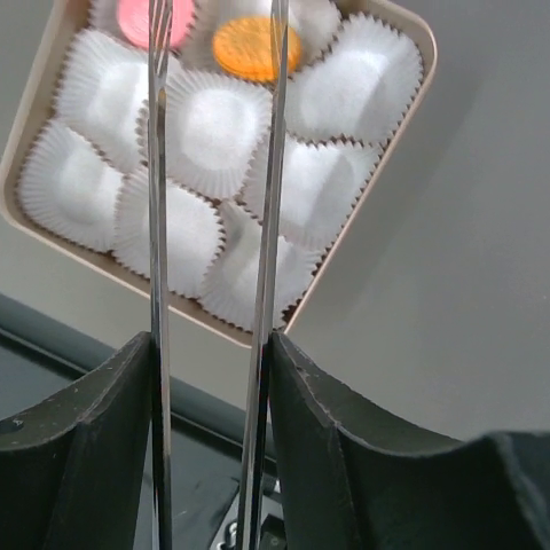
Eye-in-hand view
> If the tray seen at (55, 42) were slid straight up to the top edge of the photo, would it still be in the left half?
yes
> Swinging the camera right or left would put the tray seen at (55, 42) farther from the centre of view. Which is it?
right
